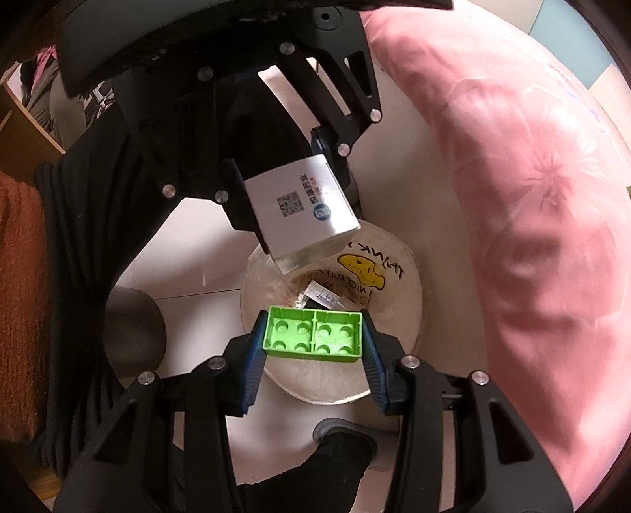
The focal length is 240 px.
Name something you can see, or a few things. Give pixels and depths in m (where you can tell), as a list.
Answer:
- pink bed cover (532, 197)
- green brick (314, 334): 0.109 m

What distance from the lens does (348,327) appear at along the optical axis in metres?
0.112

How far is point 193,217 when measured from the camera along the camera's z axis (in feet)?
2.156

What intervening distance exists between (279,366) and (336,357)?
238mm

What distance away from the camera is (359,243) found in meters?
0.385

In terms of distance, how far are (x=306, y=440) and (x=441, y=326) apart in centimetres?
45.7

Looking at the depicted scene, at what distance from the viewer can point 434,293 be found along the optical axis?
11.67 inches

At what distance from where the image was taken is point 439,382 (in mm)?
64

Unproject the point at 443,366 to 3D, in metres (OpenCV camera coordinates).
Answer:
(0.181, 0.149, 0.276)

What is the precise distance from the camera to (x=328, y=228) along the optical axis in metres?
0.108

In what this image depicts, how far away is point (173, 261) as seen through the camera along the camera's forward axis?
620mm

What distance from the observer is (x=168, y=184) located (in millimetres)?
98

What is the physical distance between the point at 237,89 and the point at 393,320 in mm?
391

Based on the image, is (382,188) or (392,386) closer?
(392,386)

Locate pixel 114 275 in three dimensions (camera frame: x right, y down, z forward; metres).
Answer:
(-0.266, 0.023, 0.243)

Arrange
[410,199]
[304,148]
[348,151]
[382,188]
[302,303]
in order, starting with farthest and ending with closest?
[302,303]
[382,188]
[304,148]
[410,199]
[348,151]

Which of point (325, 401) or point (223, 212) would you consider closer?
point (325, 401)

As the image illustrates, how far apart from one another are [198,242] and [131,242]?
0.406m
